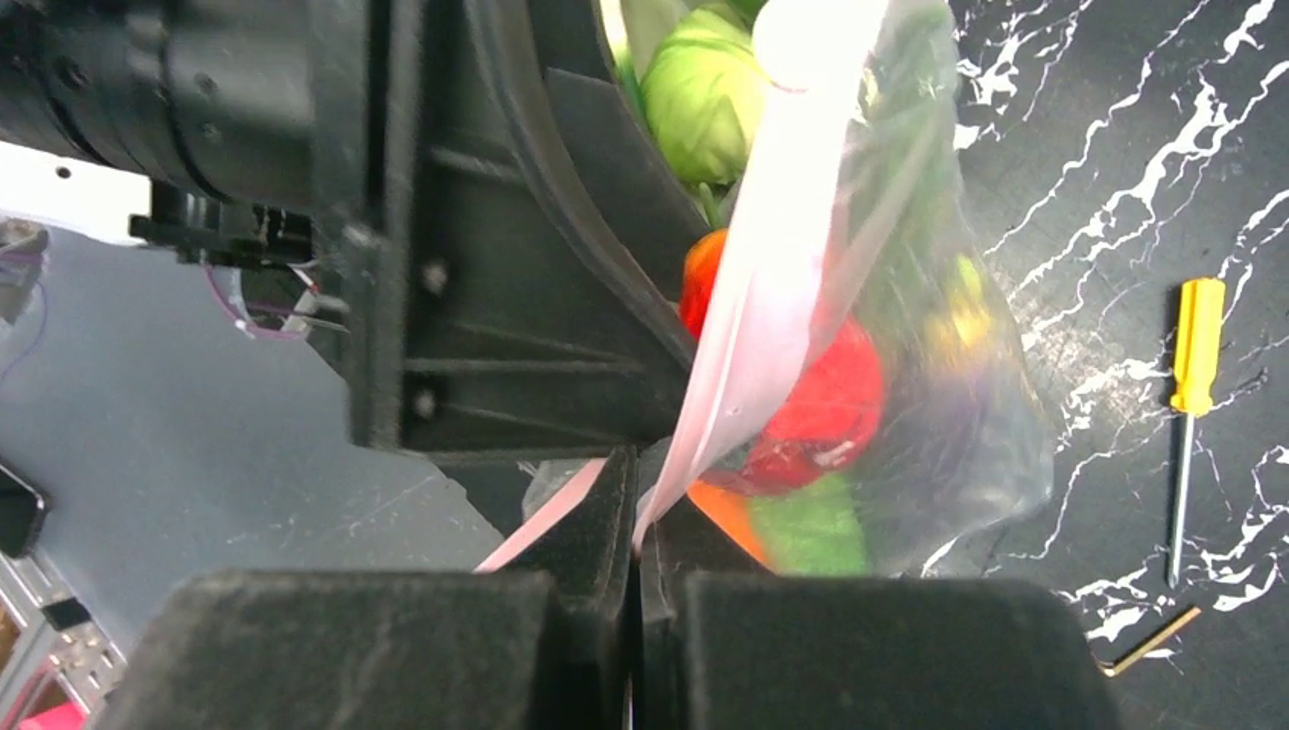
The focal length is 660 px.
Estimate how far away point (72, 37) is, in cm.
12.6
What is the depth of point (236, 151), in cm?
13.5
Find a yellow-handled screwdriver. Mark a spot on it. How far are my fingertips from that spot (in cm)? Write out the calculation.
Where the fingertips would meet: pixel (610, 450), depth ≈ 14.9 cm
Yellow-handled screwdriver: pixel (1206, 289), depth ≈ 33.0 cm
Forward = object depth - fingertip depth = 33.0 - 14.9 = 18.1 cm
Right of the fingertips ≈ 29.2 cm
Down from the fingertips ≈ -5.9 cm
Straight-line distance = √(forward² + right² + down²) = √(18.1² + 29.2² + (-5.9)²) = 34.9 cm
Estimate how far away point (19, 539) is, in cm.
63.8
